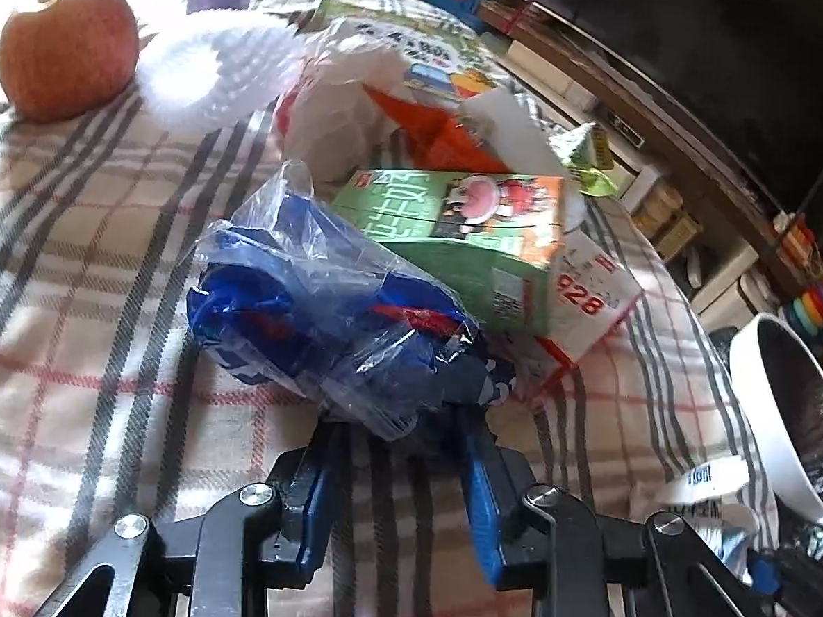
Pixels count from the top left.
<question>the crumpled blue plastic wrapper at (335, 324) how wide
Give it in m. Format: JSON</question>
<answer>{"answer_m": 0.042}</answer>
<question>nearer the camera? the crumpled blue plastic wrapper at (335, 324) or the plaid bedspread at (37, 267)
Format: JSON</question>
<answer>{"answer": "crumpled blue plastic wrapper"}</answer>
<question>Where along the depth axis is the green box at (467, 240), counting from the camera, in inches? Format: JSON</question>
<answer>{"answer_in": 4.9}</answer>
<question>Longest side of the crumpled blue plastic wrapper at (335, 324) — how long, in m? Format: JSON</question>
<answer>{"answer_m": 0.073}</answer>
